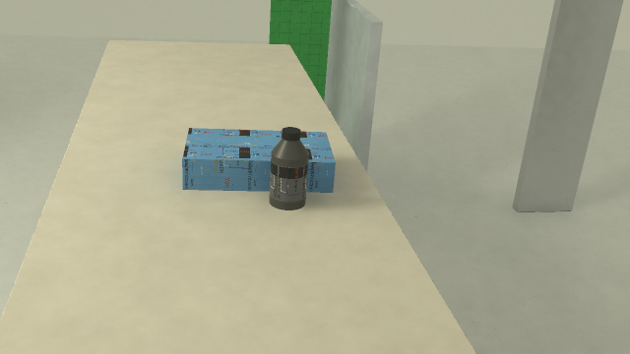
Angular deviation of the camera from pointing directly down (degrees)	66°
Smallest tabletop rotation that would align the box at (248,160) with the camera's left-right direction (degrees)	5°
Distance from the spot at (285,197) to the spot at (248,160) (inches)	3.8 in
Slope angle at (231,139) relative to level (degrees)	0°
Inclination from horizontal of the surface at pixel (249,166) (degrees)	90°
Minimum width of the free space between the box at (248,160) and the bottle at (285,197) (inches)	0.4 in
